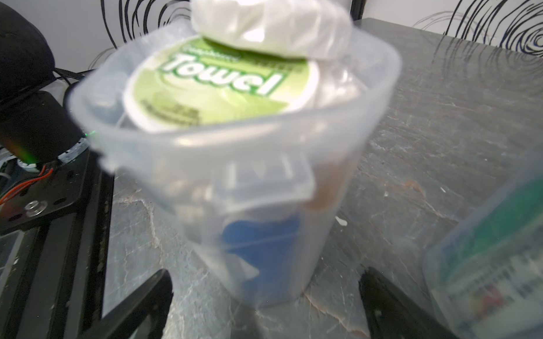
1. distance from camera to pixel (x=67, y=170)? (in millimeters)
around 212 millimeters
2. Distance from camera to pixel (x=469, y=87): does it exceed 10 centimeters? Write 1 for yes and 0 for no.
1
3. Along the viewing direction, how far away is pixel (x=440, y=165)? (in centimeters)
around 20.8 centimeters
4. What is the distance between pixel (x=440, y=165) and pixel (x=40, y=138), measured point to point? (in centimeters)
around 42.3 centimeters
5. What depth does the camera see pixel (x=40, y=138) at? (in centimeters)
around 20.2 centimeters
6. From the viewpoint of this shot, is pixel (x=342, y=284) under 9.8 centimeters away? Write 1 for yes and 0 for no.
0
